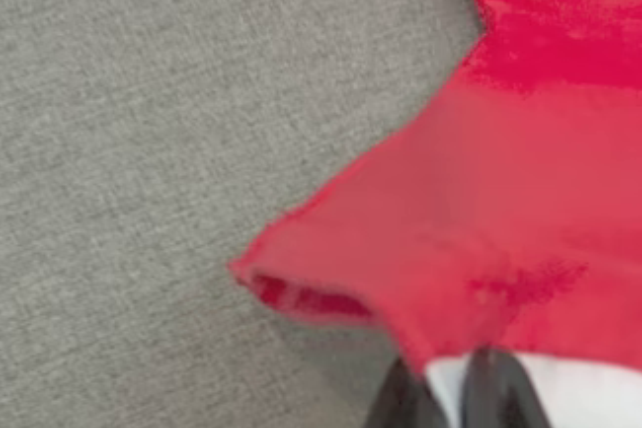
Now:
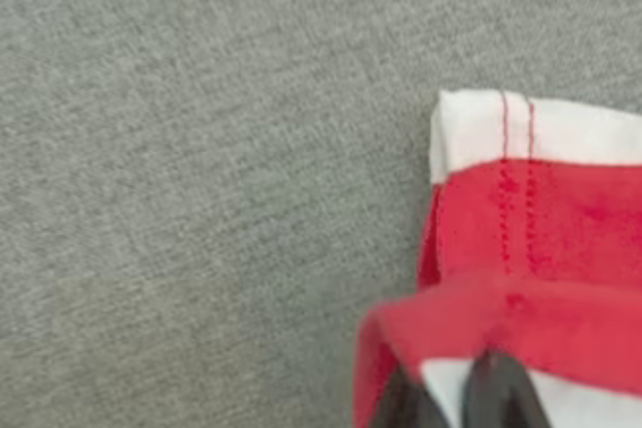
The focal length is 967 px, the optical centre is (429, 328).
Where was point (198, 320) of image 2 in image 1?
out of view
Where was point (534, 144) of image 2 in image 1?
out of view
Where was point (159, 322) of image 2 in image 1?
out of view
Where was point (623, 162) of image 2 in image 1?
out of view
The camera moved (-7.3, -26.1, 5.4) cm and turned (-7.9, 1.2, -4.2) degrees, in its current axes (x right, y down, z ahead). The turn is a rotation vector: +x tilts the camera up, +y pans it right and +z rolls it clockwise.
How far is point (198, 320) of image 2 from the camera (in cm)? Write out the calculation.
Same point in image 1: out of view, so can't triangulate
Depth ≈ 17.2 cm
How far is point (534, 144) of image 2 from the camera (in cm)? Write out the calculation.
Same point in image 1: out of view, so can't triangulate
Depth ≈ 18.4 cm
